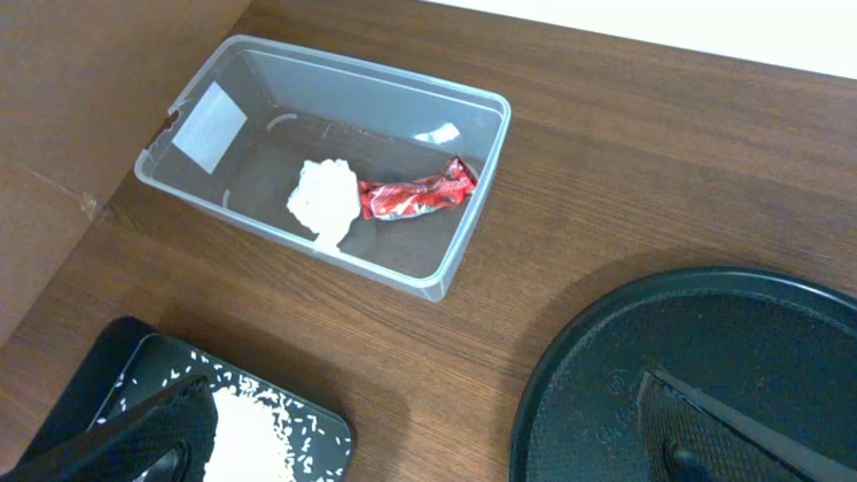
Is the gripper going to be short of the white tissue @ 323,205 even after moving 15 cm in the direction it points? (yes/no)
yes
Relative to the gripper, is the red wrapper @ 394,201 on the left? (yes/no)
yes
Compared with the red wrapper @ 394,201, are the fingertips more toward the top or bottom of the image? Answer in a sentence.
The fingertips are nearer the bottom of the image than the red wrapper @ 394,201.
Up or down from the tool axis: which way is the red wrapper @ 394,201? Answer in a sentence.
To aim directly at the red wrapper @ 394,201, the end effector must shift, in its own frame, down.
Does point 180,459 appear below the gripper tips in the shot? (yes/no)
Yes.
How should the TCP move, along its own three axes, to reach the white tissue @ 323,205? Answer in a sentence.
It's 10.9 cm left, 8.9 cm down and 34.4 cm forward.
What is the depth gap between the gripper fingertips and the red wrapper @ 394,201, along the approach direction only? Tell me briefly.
About 33.7 cm.
